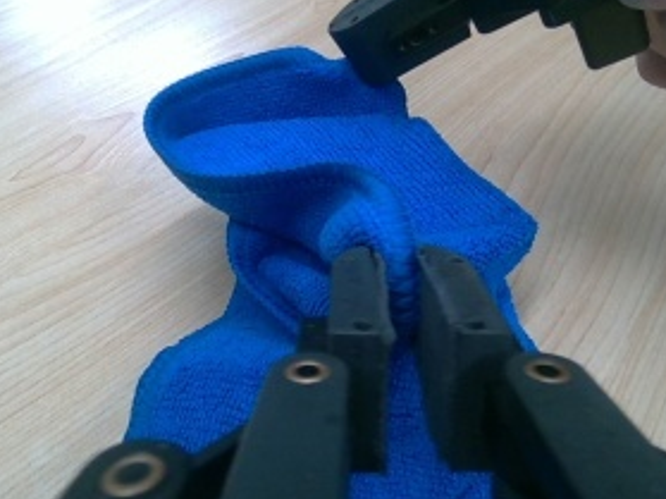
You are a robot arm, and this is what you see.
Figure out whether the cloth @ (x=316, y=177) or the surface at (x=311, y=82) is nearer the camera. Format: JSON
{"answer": "cloth @ (x=316, y=177)"}

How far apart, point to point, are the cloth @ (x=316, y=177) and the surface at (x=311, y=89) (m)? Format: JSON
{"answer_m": 0.063}

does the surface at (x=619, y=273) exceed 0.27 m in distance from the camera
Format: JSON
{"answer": false}

